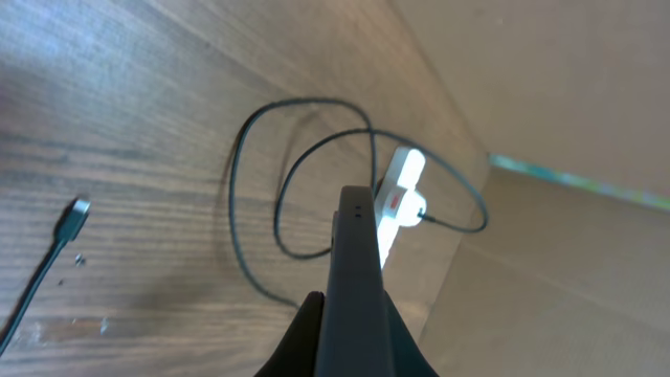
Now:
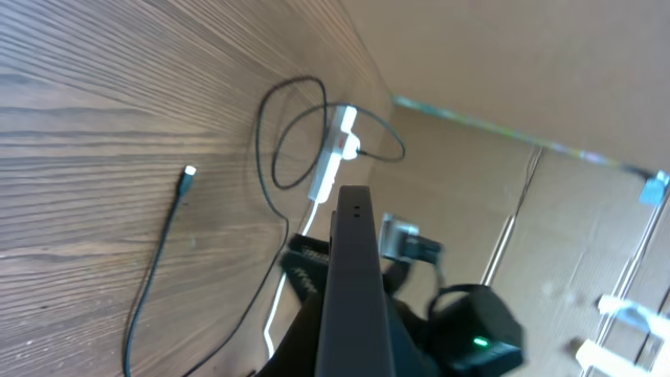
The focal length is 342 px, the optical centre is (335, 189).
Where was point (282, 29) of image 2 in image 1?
[283, 21]
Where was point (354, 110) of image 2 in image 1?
[420, 158]
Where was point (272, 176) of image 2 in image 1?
[275, 237]
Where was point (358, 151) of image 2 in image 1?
[422, 215]
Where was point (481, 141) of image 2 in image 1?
[628, 220]
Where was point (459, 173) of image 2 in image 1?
[591, 264]
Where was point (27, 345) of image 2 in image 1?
out of view
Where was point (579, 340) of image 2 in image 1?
out of view
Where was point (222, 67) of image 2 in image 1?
[157, 53]
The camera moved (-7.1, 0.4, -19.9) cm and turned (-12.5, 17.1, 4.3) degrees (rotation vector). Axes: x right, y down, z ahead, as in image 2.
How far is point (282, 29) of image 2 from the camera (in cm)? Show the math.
In image 1: (283, 21)
Lens distortion: small
Corrected for the turn = (283, 21) rotated by (12.5, -17.1, -4.3) degrees = (131, -103)
Disparity in x = 131 - 282 = -151 px
Pixels from centre = 131 - 335 = -204 px
Depth = (focal length * move right - pixels from centre * move ahead) / disparity = (342 * (-7.1) - (-204) * (-19.9)) / (-151) = (-2428.2 - 4059.6) / (-151) = -6487.8 / (-151) = 43.0 cm
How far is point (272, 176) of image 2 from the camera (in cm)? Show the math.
In image 1: (275, 237)
Lens distortion: small
Corrected for the turn = (275, 237) rotated by (12.5, -17.1, -4.3) degrees = (163, 171)
Disparity in x = 163 - 272 = -109 px
Pixels from centre = 163 - 335 = -172 px
Depth = (focal length * move right - pixels from centre * move ahead) / disparity = (342 * (-7.1) - (-172) * (-19.9)) / (-109) = (-2428.2 - 3422.8) / (-109) = -5851 / (-109) = 53.7 cm
